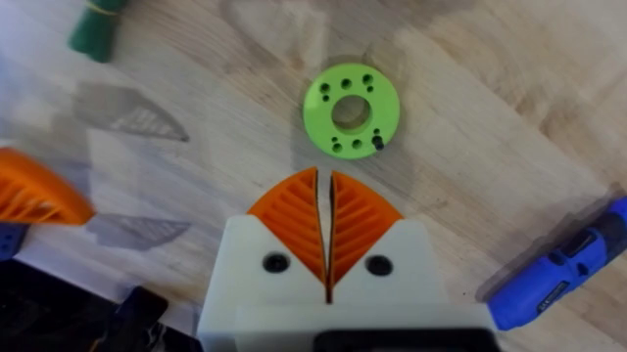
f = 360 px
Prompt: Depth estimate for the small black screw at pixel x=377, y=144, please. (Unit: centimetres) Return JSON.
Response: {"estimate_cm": 33.3}

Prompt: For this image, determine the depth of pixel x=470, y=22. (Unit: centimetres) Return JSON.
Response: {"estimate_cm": 31.6}

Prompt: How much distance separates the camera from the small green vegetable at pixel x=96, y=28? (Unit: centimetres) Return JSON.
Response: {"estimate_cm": 28.9}

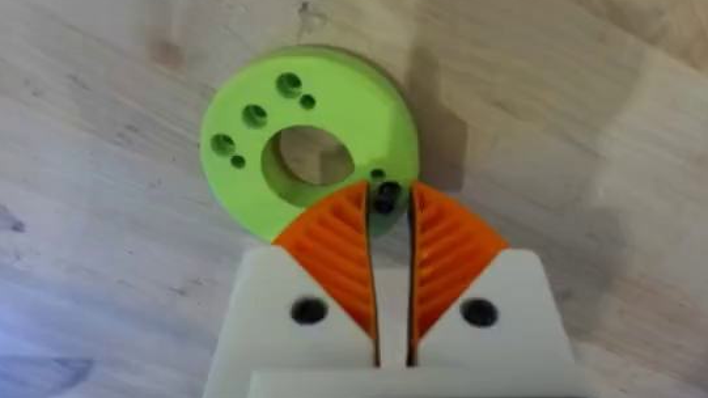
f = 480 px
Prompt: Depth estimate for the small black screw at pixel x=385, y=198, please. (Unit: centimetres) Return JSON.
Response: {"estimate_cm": 20.6}

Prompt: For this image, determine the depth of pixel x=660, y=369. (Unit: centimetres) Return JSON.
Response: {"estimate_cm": 25.5}

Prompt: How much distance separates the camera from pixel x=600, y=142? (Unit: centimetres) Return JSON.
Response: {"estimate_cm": 19.4}

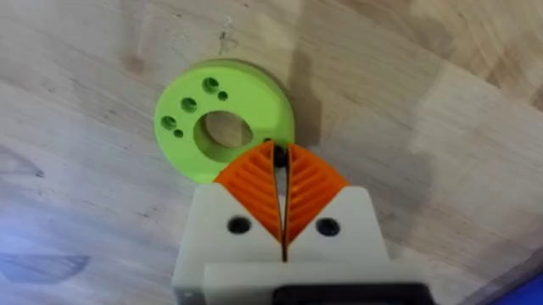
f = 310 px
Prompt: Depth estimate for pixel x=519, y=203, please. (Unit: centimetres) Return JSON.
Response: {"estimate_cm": 23.0}

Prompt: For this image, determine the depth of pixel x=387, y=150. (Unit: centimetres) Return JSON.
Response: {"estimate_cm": 21.5}

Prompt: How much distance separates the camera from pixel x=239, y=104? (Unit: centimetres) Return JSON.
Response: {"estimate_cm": 19.8}

